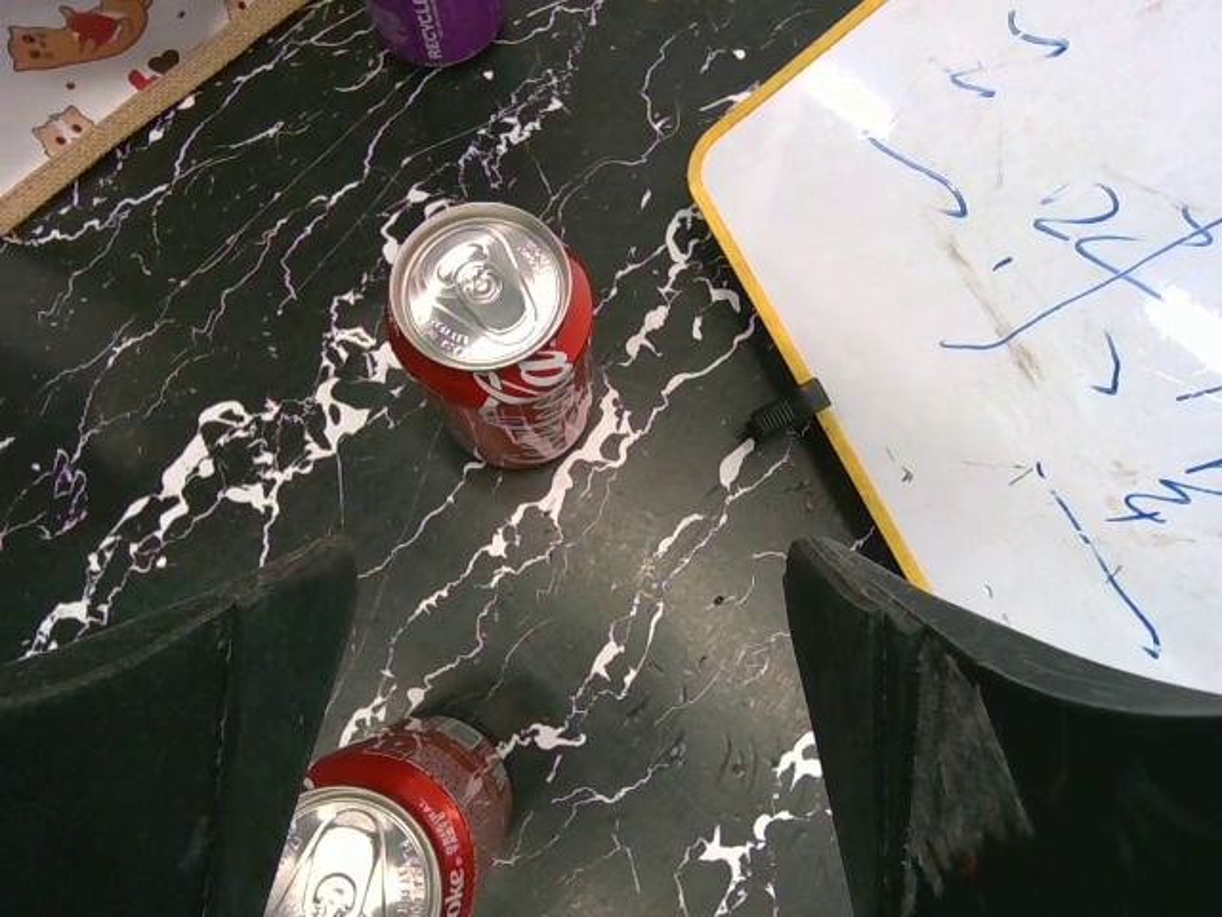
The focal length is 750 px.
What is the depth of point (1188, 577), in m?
0.25
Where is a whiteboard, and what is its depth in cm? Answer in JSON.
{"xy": [961, 205], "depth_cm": 27.7}
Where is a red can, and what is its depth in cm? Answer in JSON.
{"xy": [489, 306], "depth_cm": 22.0}
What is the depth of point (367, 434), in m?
0.33
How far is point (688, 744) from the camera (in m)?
0.30
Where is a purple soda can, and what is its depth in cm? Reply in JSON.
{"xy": [434, 33], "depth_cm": 34.1}
